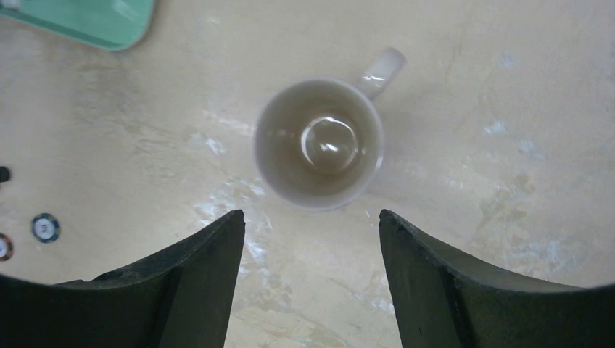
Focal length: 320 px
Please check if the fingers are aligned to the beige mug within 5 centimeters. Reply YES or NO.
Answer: NO
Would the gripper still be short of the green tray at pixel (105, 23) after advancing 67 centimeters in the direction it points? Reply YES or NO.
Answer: NO
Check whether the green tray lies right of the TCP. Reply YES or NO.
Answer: NO
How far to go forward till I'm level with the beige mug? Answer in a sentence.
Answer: Measured along the approach axis, the fingertips are short of the beige mug by 19.5 centimeters.
